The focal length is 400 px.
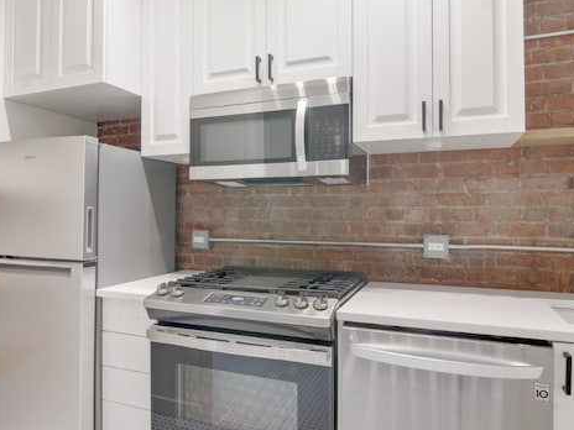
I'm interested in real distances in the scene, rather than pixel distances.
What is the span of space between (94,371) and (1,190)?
1008mm

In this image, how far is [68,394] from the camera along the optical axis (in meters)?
1.82

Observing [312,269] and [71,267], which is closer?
[71,267]

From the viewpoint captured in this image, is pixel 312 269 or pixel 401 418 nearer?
pixel 401 418

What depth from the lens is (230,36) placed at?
194cm

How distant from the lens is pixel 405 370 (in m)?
1.37

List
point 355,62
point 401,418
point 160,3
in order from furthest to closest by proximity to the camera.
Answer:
point 160,3 → point 355,62 → point 401,418

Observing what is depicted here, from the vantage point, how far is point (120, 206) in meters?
2.06

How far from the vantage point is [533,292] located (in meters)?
1.83

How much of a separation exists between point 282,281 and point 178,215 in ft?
3.34

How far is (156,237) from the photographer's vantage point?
2335 millimetres

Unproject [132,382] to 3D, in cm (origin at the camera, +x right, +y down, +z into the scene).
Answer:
(-71, 77, 183)

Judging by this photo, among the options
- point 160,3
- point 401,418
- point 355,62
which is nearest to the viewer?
point 401,418

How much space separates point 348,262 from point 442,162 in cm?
70

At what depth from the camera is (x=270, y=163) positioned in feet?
5.95

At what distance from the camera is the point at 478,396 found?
1289 mm

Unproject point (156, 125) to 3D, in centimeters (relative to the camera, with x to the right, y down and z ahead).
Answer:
(-68, -47, 210)

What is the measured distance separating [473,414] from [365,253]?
96 cm

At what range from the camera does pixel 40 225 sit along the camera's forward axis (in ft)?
6.21

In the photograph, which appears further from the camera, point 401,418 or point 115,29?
point 115,29

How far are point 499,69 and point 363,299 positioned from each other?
40.6 inches

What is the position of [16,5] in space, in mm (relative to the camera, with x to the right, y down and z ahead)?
(-1479, -1146, 2201)

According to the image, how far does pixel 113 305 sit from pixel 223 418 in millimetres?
736
